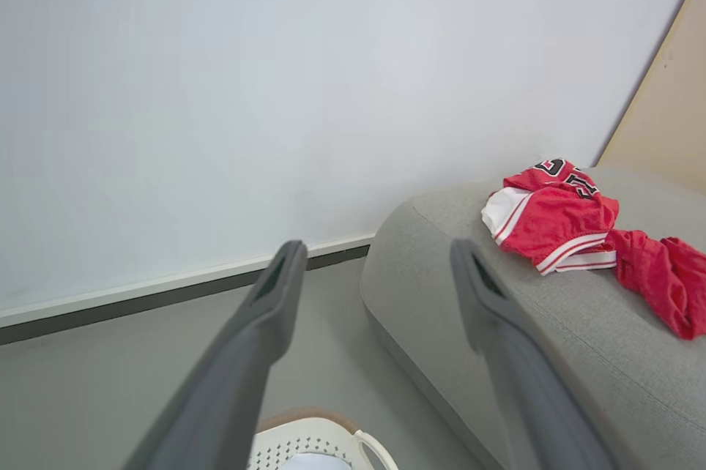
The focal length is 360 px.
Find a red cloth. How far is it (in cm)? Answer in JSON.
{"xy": [696, 291], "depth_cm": 40.8}
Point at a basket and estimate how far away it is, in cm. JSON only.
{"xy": [308, 430], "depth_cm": 45.9}
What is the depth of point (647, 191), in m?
0.845
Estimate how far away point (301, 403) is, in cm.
61.1
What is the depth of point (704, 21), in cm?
116.4
